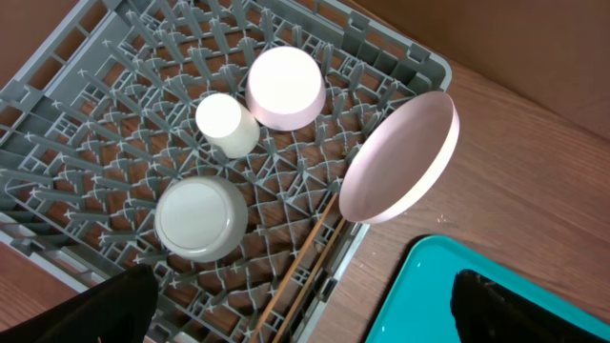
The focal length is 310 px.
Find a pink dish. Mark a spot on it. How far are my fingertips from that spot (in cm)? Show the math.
Where the fingertips would meet: pixel (303, 281), depth: about 9.5 cm
Pink dish: pixel (285, 88), depth: about 41.3 cm
Ahead = object depth - fingertip depth = 41.3 - 9.5 = 31.8 cm
Right of the fingertips: about -2.7 cm
Down from the fingertips: about -14.6 cm
Total distance = sqrt(ahead^2 + right^2 + down^2) = sqrt(31.8^2 + (-2.7)^2 + (-14.6)^2) = 35.1 cm
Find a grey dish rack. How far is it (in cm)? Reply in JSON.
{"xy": [91, 86], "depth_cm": 48.6}
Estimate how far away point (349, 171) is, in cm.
43.9
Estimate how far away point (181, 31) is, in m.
0.513
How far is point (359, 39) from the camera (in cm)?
46.6
